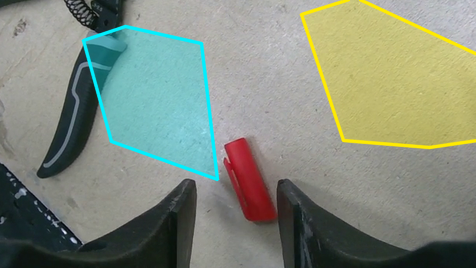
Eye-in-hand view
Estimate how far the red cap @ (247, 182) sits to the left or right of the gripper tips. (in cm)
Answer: right 0.6 centimetres
